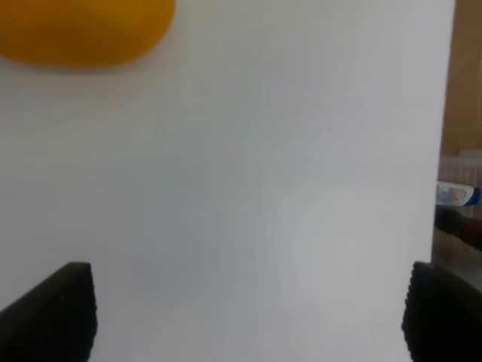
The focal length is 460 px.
> gap between jaw tips and the mango at <79, 29>? Use cm.
22.6 cm
